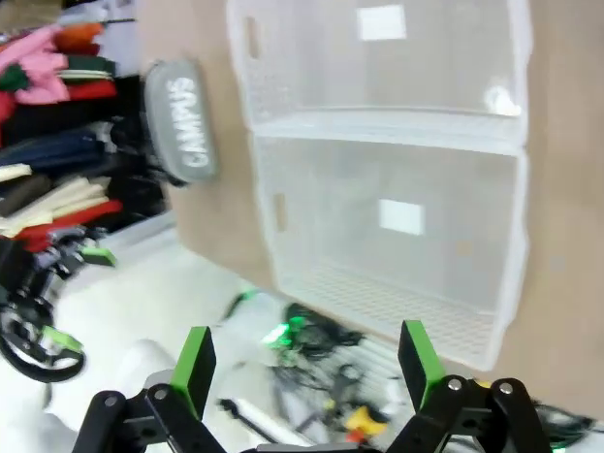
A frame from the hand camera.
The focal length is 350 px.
point (572, 438) compared to point (450, 58), nearer - point (450, 58)
distance from camera to point (191, 275) - 1873mm
camera range gap point (362, 34) over point (490, 114) - 51mm
point (130, 38) or point (143, 440) farther away - point (130, 38)
